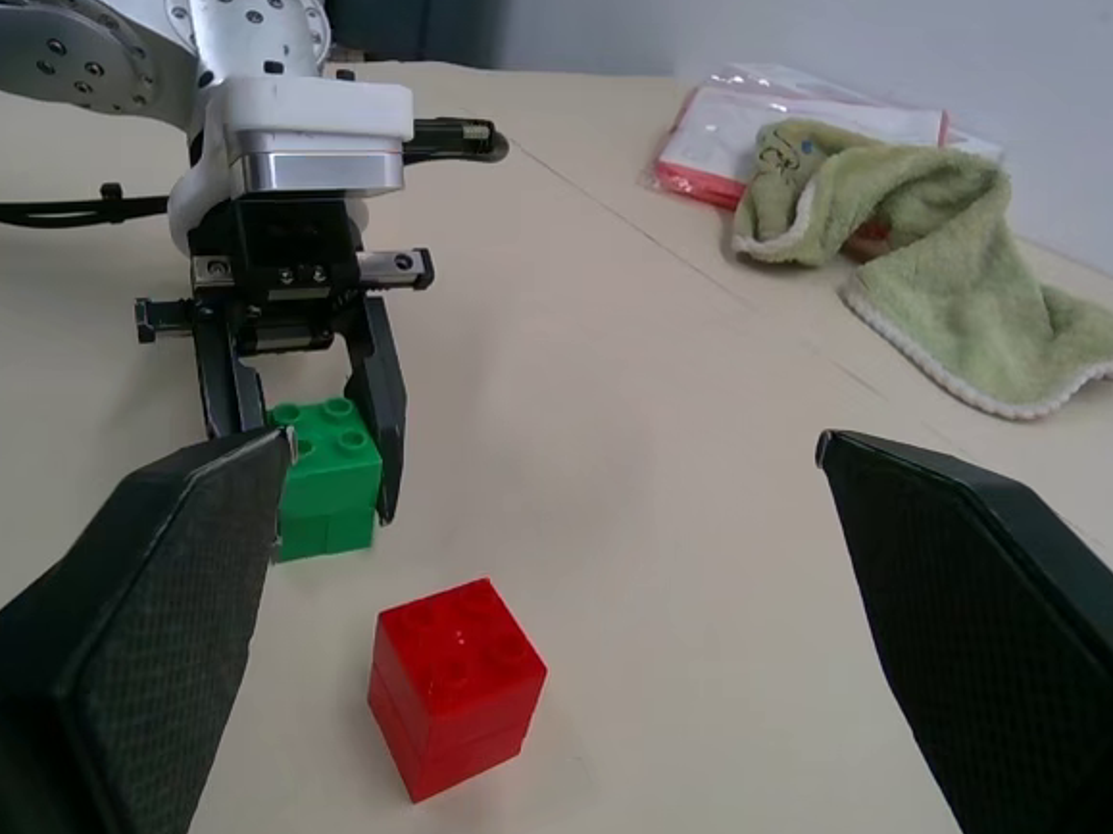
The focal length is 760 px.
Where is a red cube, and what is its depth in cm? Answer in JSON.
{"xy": [456, 685], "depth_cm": 16.8}
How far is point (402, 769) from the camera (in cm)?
18.6
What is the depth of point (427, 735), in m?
0.167
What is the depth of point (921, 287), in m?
0.489
